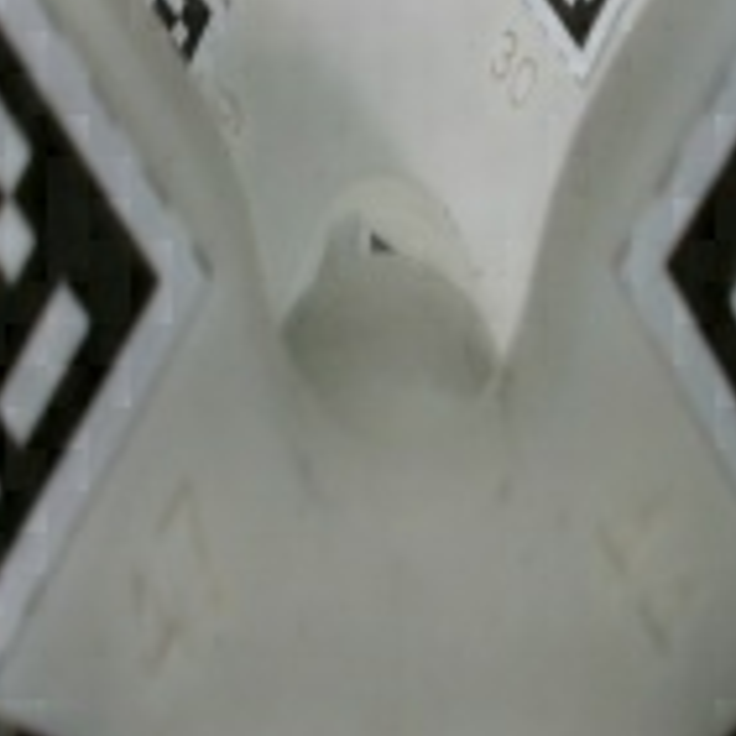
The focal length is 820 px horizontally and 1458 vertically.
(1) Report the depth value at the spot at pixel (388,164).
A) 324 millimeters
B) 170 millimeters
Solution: B) 170 millimeters
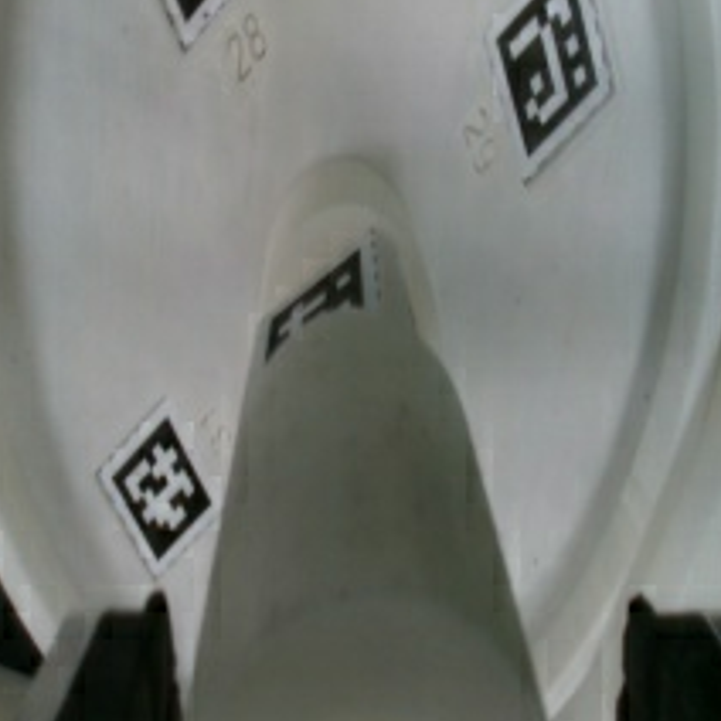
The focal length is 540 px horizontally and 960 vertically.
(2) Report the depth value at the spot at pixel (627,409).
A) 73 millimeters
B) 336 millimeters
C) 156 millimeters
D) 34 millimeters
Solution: C) 156 millimeters
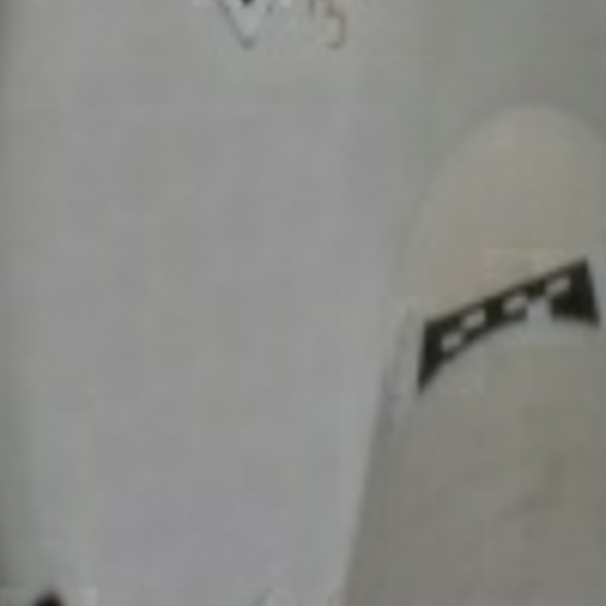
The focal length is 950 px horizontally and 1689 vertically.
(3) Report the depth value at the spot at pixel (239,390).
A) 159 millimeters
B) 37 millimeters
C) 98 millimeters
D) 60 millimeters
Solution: A) 159 millimeters
